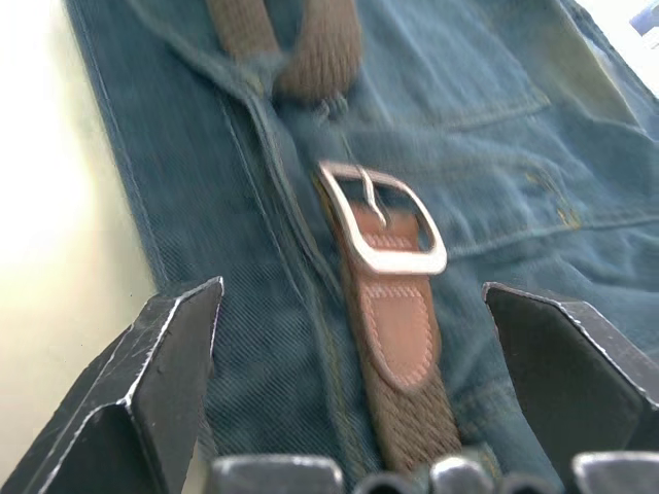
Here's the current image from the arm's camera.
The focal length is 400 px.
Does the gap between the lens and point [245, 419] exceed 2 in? yes
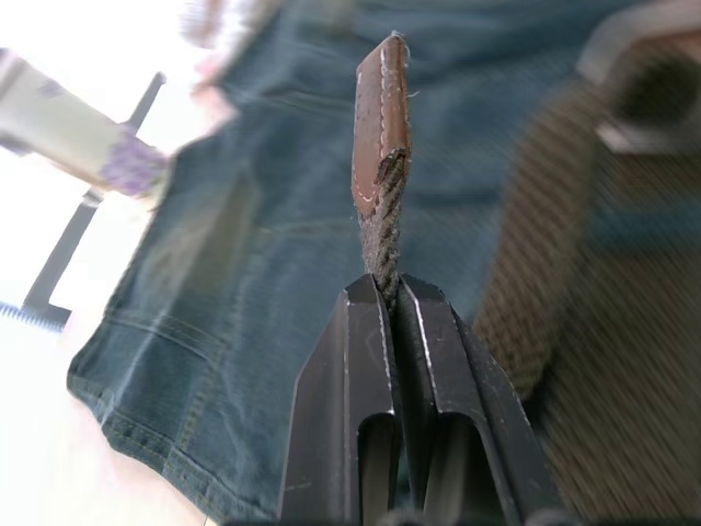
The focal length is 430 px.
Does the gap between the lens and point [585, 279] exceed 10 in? no
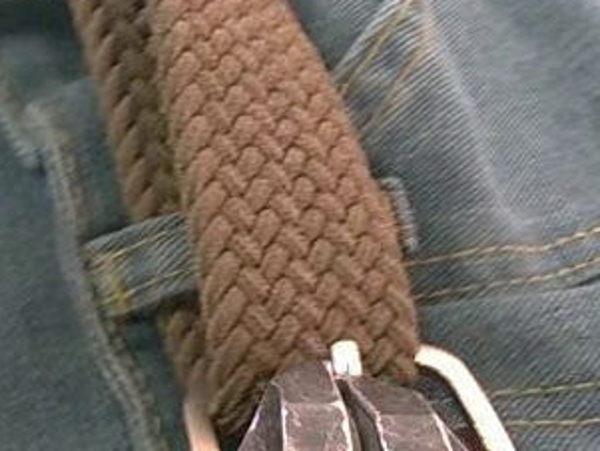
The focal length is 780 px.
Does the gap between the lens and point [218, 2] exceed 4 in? yes
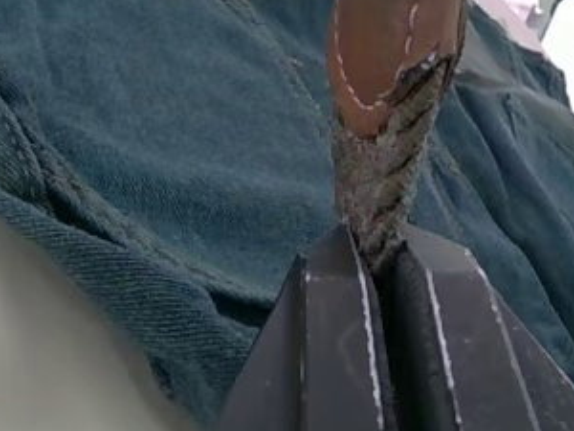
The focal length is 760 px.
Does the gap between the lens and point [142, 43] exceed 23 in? no
